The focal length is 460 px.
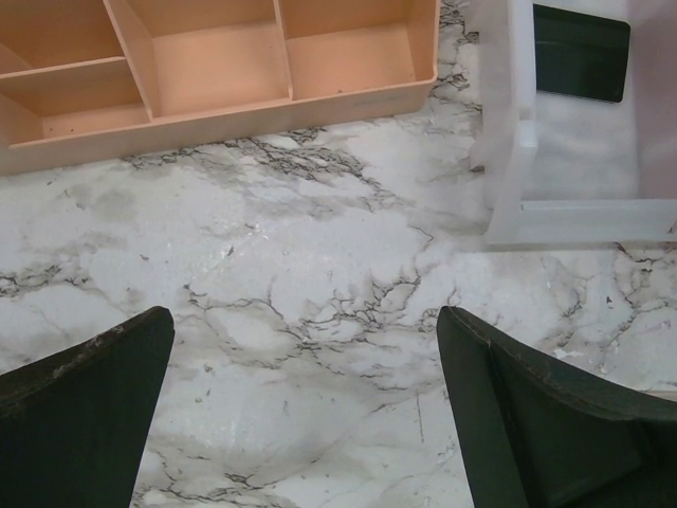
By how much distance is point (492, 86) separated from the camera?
0.924 feet

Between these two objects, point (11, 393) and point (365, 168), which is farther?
point (365, 168)

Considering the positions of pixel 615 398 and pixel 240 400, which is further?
pixel 240 400

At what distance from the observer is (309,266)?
28.9cm

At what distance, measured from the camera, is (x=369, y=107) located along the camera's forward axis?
0.919ft

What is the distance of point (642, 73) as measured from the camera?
0.29 metres

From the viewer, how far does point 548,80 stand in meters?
0.30

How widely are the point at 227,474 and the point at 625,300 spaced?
0.892 ft

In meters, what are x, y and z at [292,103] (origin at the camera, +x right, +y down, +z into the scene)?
(-0.026, -0.084, 0.256)

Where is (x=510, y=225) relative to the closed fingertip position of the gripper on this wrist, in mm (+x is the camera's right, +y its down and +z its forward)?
(105, -36, 107)

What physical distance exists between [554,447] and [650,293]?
0.27 meters

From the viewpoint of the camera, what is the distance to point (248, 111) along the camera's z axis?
0.842ft

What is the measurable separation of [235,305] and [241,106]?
119mm

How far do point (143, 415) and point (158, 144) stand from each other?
8.03 inches

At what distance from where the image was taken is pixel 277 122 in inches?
11.01

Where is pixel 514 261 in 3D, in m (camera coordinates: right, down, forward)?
(0.111, 0.005, 0.291)

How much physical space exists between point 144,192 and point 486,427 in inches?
10.11

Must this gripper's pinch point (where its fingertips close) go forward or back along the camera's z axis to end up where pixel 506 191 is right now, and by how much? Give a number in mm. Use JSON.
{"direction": "forward", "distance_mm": 90}

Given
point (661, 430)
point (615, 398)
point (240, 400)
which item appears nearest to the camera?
point (661, 430)

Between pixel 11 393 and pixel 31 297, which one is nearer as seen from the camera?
pixel 11 393

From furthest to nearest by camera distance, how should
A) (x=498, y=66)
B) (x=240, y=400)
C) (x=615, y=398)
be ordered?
1. (x=240, y=400)
2. (x=498, y=66)
3. (x=615, y=398)

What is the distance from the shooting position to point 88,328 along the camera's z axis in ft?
0.93

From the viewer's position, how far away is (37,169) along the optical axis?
289 mm

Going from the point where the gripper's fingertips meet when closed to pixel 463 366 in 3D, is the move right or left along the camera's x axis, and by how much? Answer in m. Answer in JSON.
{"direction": "right", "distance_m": 0.044}

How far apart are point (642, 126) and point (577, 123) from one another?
0.129 feet

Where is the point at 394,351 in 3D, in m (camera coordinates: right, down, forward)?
(0.034, 0.061, 0.286)

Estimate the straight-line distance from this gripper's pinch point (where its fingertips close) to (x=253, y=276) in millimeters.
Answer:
146
